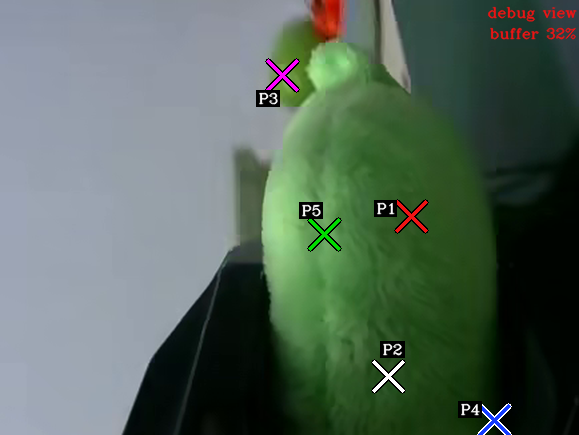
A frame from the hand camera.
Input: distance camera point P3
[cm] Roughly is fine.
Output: Around 53 centimetres
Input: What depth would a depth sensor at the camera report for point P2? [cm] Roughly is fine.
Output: Around 6 centimetres
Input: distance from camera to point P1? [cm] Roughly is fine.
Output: Around 6 centimetres
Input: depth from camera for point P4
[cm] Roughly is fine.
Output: Around 7 centimetres
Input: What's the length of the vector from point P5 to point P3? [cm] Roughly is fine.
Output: Around 48 centimetres
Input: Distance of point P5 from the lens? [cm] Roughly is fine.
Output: Around 6 centimetres
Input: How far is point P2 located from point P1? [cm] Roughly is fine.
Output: Around 2 centimetres
